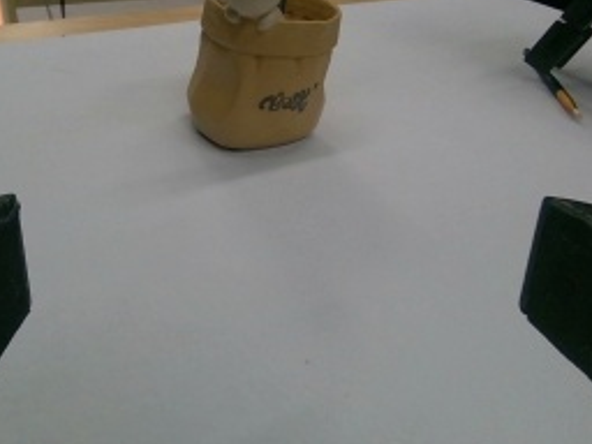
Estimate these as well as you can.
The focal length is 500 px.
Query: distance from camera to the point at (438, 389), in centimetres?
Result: ~19.5 cm
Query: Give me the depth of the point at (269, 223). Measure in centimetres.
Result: ~25.0 cm
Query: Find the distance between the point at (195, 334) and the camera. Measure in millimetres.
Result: ~191 mm
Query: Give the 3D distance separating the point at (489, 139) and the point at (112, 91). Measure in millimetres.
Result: ~260 mm
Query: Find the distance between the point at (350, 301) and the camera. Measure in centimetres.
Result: ~22.0 cm
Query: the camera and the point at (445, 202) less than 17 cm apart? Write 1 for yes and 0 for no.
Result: 0
